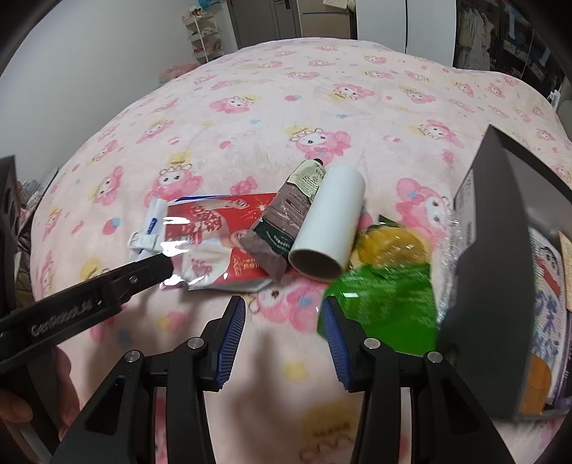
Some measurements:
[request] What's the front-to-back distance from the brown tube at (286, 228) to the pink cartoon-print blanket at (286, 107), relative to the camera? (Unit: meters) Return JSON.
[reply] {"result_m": 0.151}
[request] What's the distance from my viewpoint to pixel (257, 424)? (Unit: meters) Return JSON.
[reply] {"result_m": 0.116}
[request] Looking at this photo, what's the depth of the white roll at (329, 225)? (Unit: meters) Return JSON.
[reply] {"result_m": 0.159}
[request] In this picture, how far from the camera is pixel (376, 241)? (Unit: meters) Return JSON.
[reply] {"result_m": 0.146}
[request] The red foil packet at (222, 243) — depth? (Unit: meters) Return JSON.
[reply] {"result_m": 0.180}
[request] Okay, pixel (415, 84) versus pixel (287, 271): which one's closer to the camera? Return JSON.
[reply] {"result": "pixel (287, 271)"}
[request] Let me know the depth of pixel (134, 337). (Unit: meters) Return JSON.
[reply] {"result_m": 0.153}
